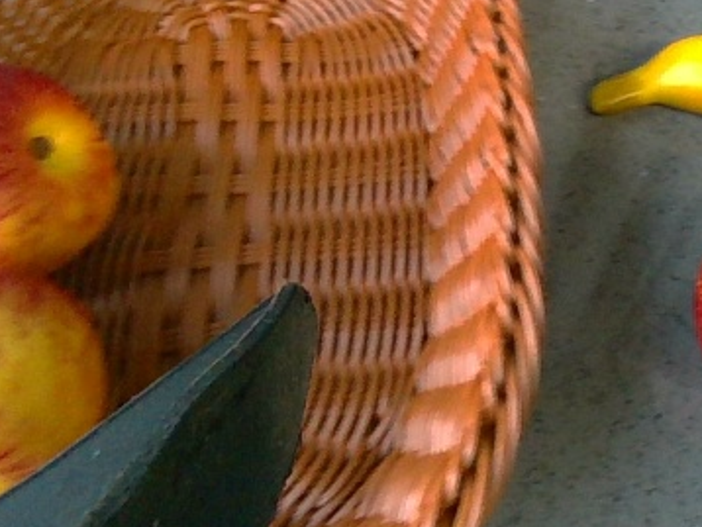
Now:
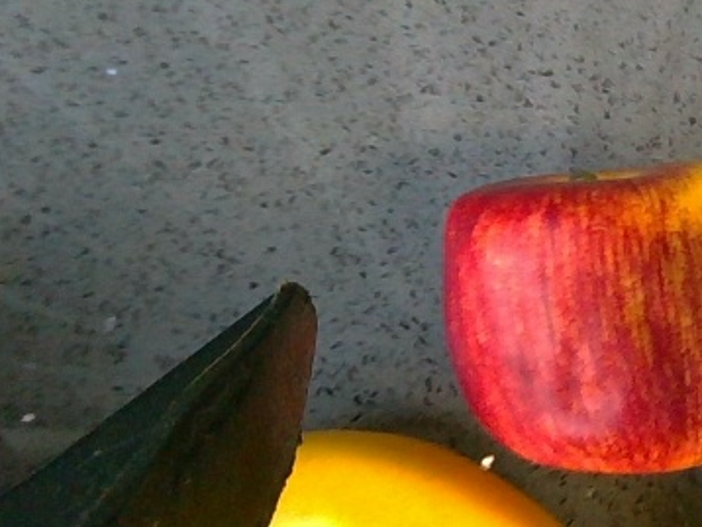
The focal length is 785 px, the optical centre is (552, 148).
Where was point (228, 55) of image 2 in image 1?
out of view
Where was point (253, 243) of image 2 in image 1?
out of view
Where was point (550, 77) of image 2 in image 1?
out of view
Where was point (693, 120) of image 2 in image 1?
out of view
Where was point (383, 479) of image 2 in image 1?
out of view
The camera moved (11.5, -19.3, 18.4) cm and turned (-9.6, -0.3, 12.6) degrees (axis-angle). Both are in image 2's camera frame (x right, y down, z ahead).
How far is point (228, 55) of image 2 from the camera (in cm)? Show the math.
Match in image 1: out of view, so can't triangulate
Estimated depth ≈ 23.5 cm
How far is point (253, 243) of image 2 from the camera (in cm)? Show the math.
Match in image 1: out of view, so can't triangulate
Estimated depth ≈ 21.2 cm
